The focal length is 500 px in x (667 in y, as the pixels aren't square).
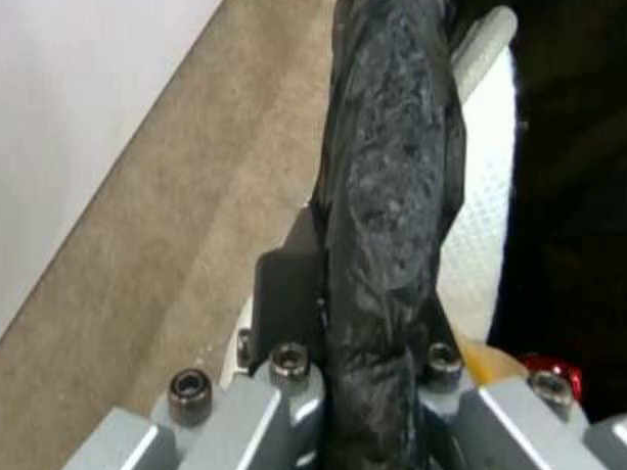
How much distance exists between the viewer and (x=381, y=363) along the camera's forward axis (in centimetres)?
9.5

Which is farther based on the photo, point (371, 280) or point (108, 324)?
point (108, 324)

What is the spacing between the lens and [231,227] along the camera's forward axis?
25.78 inches

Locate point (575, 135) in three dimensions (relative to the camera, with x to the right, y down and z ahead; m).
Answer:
(0.098, -0.028, 0.193)

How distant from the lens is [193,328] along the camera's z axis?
22.89 inches

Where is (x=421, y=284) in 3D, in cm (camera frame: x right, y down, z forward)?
(2.1, 0.7, 9.9)

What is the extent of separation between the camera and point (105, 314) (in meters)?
0.56

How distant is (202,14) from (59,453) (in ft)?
1.64

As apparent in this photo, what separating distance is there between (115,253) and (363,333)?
55.8 cm

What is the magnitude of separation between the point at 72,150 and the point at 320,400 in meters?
0.52

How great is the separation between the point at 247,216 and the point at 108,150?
0.18m

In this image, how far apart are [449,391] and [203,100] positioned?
68.6 cm

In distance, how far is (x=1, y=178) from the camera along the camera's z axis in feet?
1.41

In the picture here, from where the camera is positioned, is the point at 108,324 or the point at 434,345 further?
the point at 108,324

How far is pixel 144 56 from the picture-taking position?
62.0 centimetres

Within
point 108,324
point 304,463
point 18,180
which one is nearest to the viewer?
point 304,463

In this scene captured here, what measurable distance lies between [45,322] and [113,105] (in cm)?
20.3

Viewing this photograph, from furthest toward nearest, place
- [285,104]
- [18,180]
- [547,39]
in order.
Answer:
1. [285,104]
2. [18,180]
3. [547,39]

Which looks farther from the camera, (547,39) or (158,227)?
(158,227)

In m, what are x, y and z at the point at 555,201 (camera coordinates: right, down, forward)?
(0.097, -0.010, 0.206)

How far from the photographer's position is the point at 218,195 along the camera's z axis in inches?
26.37

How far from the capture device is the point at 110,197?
62.5 cm

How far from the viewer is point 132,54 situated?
58.7 centimetres
